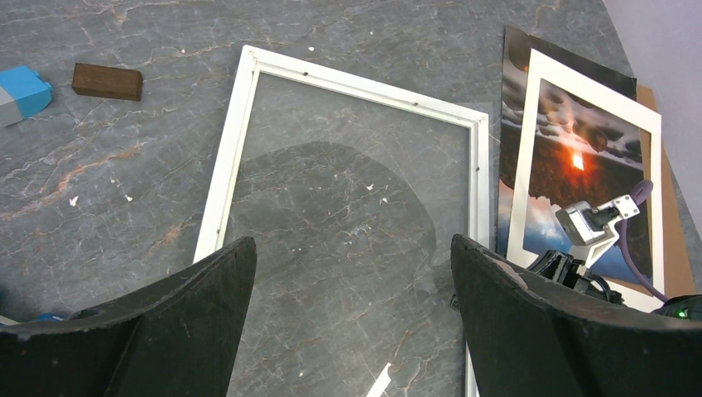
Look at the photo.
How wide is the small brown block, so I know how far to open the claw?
approximately 3.2 centimeters
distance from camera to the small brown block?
approximately 37.1 centimeters
